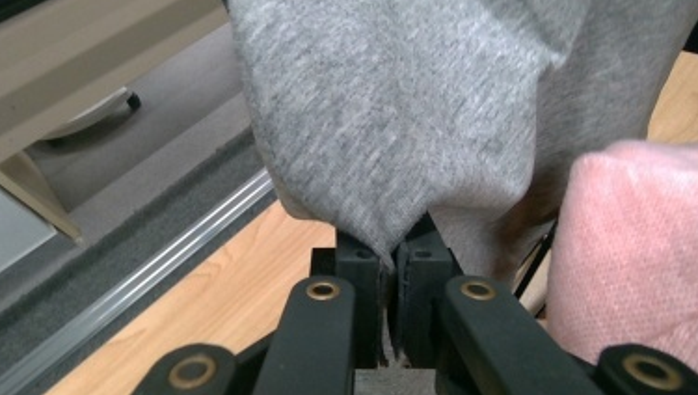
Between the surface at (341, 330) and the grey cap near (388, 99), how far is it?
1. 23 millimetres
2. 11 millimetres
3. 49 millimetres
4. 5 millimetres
3.
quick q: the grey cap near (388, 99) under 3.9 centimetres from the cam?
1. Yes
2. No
2.
